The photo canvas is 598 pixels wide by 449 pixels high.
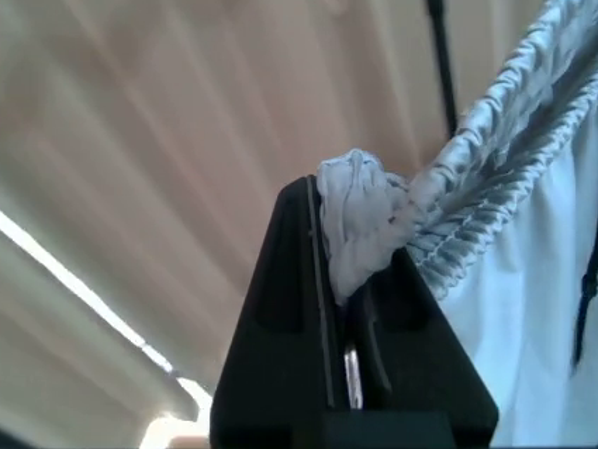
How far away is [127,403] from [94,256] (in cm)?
38.6

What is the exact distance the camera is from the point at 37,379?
0.82 m

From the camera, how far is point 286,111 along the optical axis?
34.45 inches

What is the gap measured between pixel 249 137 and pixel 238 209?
0.15m

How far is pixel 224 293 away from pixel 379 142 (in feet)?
1.61

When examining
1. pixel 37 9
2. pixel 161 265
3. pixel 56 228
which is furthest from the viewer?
pixel 161 265

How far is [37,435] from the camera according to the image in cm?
83.5

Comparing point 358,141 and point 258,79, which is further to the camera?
point 358,141

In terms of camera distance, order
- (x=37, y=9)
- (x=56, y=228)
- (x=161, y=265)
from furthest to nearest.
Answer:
(x=161, y=265) → (x=56, y=228) → (x=37, y=9)

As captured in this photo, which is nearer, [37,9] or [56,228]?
[37,9]

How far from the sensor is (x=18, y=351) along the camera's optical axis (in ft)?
2.55

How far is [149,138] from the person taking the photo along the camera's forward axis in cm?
75.1

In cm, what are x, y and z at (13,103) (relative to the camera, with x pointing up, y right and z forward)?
(16.9, -39.9, 61.5)

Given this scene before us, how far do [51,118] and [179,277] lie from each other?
15.23 inches

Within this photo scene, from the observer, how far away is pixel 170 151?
30.87 inches

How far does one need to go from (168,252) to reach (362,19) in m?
0.59

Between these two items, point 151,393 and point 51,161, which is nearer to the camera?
point 51,161

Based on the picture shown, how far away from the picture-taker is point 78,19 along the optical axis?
0.62 meters

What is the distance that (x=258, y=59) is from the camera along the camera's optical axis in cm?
79.5

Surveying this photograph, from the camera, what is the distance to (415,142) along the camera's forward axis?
1.13 meters

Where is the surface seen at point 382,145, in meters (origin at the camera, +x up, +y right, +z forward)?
(0.186, 0.193, 1.065)

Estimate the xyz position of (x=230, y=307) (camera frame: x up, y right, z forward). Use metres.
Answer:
(-0.183, -0.154, 1.006)

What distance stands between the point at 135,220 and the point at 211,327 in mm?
339
